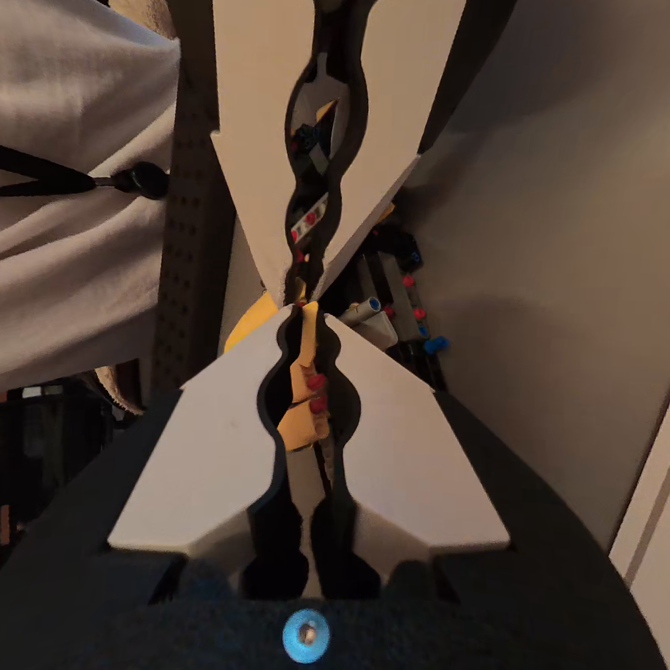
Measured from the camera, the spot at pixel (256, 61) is 11 cm away.
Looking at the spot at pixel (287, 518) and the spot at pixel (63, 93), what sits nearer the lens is the spot at pixel (287, 518).
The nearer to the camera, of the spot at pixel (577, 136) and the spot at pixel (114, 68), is the spot at pixel (577, 136).
